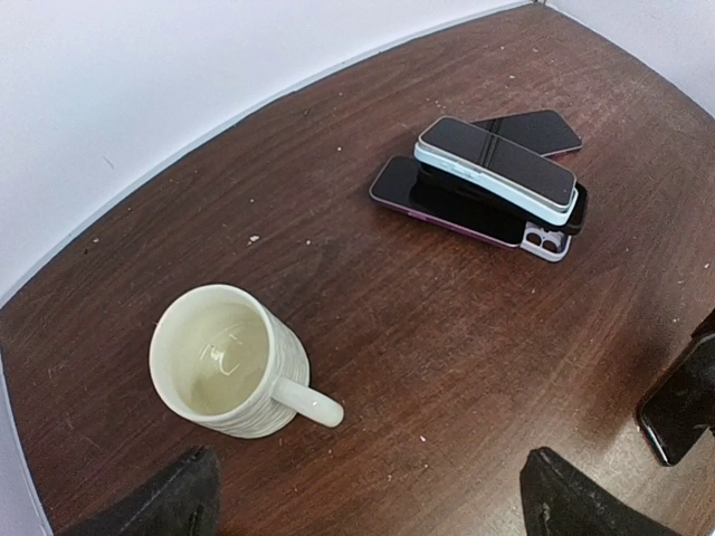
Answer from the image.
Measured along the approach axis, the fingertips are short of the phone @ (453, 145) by 27.6 cm.
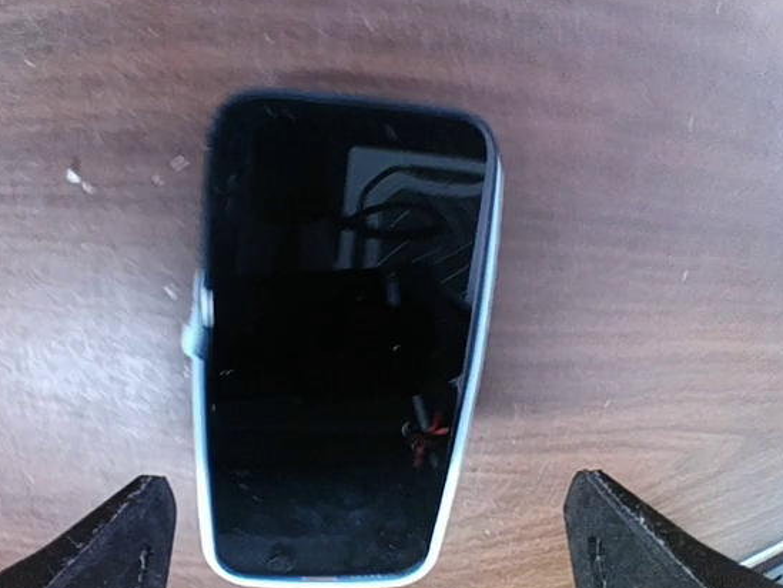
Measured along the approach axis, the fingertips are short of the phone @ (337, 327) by 4.7 cm.
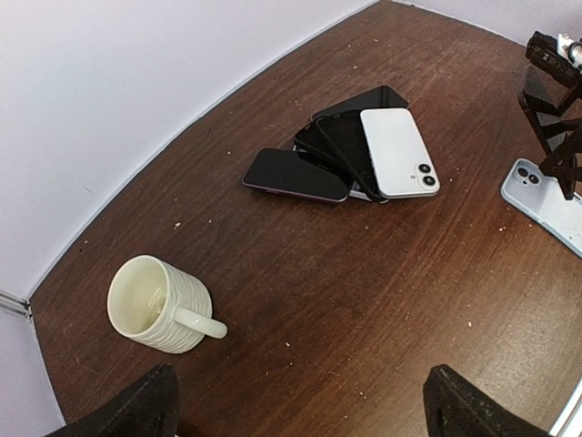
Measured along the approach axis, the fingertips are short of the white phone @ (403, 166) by 26.6 cm.
